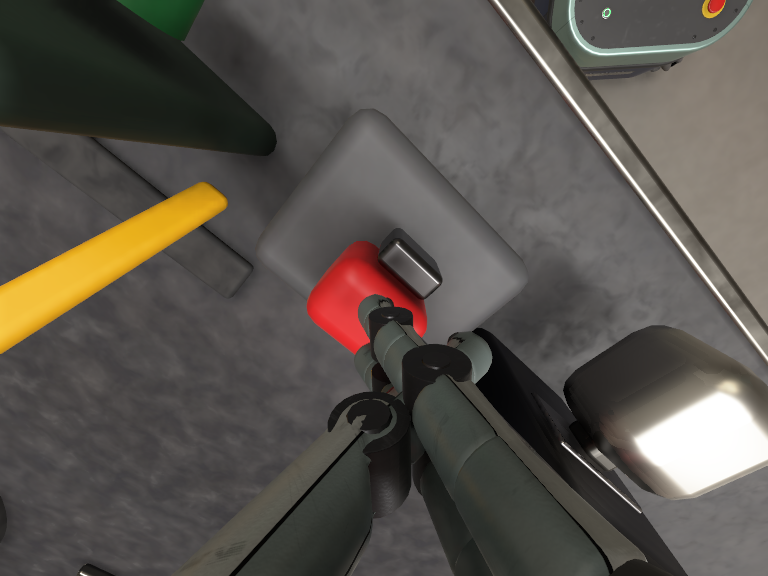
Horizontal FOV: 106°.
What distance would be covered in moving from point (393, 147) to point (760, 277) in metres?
1.76

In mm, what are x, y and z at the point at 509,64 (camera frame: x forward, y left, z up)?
(272, -118, 210)

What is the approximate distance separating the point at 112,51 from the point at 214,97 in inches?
3.15

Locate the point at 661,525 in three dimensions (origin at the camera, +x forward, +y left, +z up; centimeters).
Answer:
(49.9, -47.9, -41.0)

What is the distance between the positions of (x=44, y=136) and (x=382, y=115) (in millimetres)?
370

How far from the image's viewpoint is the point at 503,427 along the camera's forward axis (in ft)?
0.18

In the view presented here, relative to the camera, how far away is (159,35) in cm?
23.8

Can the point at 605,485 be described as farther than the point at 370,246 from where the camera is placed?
Yes

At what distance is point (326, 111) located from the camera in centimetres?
29.5

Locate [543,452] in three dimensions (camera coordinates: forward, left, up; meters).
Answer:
(0.208, -0.115, -0.118)

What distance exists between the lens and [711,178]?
3.366ft

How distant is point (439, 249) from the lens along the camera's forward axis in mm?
230

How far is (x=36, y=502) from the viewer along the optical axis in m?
0.57

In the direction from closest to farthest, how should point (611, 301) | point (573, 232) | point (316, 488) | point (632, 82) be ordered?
1. point (316, 488)
2. point (573, 232)
3. point (611, 301)
4. point (632, 82)

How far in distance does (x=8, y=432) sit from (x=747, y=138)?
207.5 centimetres

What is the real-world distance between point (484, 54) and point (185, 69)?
256mm

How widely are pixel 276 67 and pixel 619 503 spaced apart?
1.611 feet

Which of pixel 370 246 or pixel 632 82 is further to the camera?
pixel 632 82

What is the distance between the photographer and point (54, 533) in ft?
2.00

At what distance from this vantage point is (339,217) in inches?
8.84

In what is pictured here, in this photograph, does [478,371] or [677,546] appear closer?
[478,371]

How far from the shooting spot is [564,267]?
341 millimetres

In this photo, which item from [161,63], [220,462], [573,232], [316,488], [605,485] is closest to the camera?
[316,488]
